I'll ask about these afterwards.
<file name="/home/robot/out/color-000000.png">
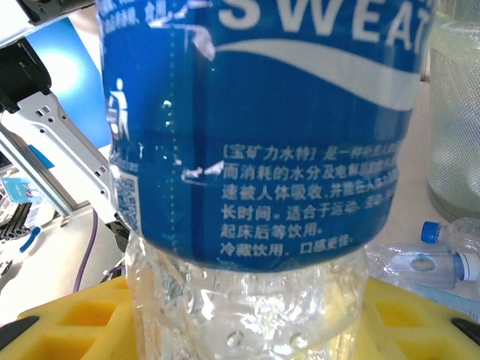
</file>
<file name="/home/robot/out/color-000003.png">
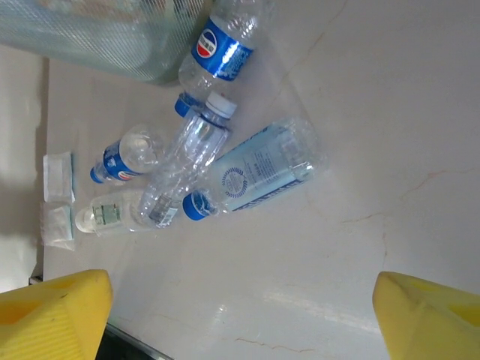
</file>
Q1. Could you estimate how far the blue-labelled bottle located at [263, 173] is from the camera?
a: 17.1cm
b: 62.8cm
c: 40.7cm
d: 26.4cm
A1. d

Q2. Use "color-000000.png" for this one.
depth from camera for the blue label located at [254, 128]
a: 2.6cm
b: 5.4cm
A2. b

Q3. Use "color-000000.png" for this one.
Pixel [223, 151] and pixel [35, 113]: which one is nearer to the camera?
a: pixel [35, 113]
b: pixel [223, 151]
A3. b

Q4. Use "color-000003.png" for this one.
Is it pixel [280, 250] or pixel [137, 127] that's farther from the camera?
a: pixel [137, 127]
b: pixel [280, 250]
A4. a

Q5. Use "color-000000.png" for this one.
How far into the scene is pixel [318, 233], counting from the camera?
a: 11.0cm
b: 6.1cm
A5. b

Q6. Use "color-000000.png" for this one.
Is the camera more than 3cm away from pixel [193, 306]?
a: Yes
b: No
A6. a

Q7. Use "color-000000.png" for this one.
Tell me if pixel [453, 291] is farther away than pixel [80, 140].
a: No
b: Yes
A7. a

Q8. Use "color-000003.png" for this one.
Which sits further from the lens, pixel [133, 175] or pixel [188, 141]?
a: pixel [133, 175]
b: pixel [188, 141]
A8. a

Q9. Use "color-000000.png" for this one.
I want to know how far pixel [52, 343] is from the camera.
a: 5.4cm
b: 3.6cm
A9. a

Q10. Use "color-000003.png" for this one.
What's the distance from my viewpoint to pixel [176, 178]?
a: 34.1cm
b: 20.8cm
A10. a

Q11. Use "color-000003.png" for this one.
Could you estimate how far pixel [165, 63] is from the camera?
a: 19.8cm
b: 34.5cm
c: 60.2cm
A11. b

